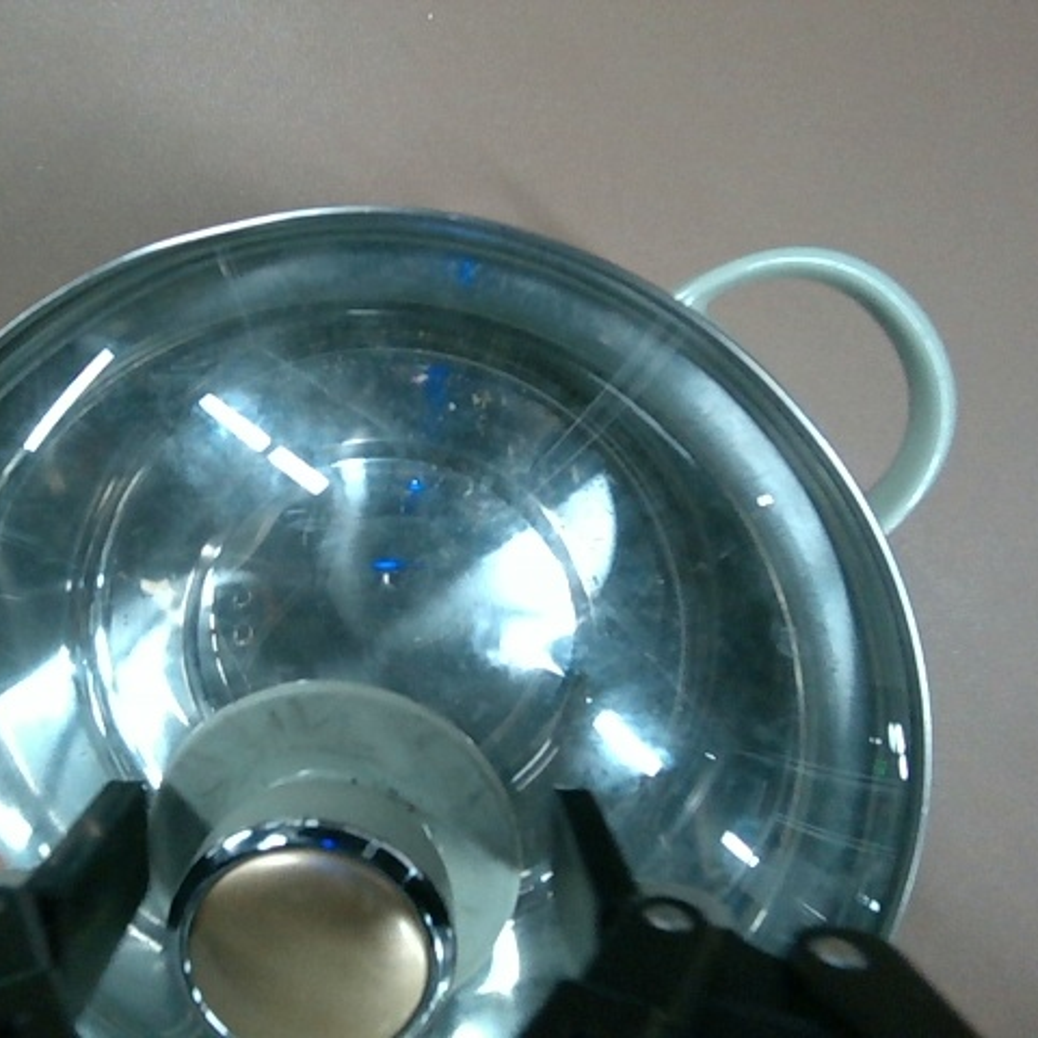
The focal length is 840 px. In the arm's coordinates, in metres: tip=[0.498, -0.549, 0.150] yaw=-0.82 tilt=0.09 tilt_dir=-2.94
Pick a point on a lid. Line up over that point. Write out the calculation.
Lid: pixel (427, 459)
Where the gripper would land: (349, 845)
Gap right in the image: about 0.015 m
Gap up in the image: about 0.069 m
Image right, in the arm's axes = (cos(yaw), sin(yaw)) = (cos(-0.82), sin(-0.82)) = (0.682, -0.731)
Image up, in the arm's axes = (-sin(yaw), cos(yaw)) = (0.731, 0.682)
Move = gap right * image right + gap up * image up = 0.015 * (0.682, -0.731) + 0.069 * (0.731, 0.682) = (0.061, 0.036) m
Target = tip + move = (0.498, -0.549) + (0.061, 0.036) = (0.559, -0.513) m
Distance to move = sqrt(0.061^2 + 0.036^2) = 0.071 m
Already lined up (within 0.02 m)? 0.071 >= 0.02, so no
